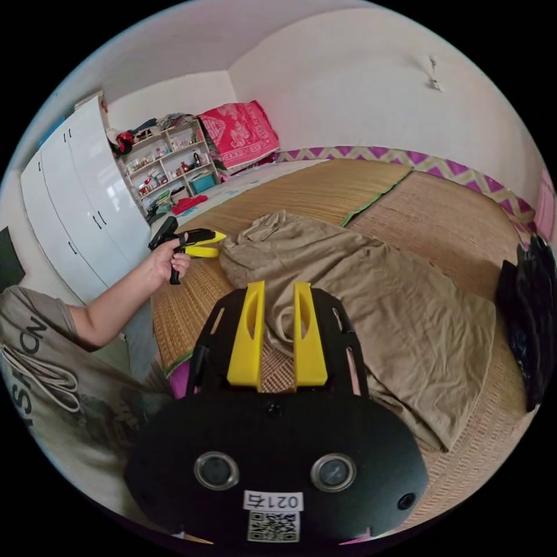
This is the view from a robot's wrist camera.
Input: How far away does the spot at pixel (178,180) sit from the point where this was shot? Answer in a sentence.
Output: The camera is 1.87 m from the spot at pixel (178,180).
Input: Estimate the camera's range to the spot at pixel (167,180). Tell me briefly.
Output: Maybe 1.71 m.
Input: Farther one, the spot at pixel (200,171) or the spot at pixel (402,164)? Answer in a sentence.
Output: I'd go with the spot at pixel (200,171).
